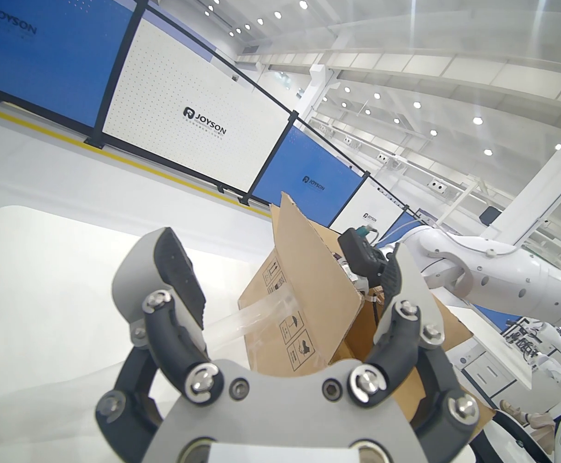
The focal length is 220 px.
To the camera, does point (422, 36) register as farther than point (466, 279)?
Yes

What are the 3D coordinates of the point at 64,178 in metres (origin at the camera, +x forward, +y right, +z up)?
(1.349, -1.366, 0.336)

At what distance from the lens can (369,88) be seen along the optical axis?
8.683 m

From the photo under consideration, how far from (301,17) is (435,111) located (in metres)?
6.194

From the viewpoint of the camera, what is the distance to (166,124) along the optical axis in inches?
76.71

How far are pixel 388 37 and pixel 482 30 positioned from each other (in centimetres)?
289.4

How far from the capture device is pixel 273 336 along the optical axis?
13.46 inches

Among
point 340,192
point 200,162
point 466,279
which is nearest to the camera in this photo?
point 466,279

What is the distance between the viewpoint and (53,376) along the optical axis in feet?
0.769

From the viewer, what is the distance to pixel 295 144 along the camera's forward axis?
2489 mm

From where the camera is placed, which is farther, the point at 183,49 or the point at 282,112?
the point at 282,112

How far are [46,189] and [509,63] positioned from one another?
9497 millimetres

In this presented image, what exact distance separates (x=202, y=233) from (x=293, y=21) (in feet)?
34.618

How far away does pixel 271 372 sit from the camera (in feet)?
1.061

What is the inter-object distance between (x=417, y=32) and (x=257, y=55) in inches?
223.10

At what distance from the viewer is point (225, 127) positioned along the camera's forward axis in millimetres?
2129

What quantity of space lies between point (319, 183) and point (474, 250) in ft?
8.852

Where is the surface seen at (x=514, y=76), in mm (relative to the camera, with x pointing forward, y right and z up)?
(4944, 6166, 4123)

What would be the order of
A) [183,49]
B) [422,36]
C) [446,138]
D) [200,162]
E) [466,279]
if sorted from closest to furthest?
[466,279] < [183,49] < [200,162] < [422,36] < [446,138]

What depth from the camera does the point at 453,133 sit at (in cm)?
780.0

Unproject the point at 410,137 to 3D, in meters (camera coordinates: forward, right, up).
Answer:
(8.863, 5.377, 3.898)

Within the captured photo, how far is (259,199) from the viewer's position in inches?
108.28

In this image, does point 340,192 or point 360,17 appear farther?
point 360,17
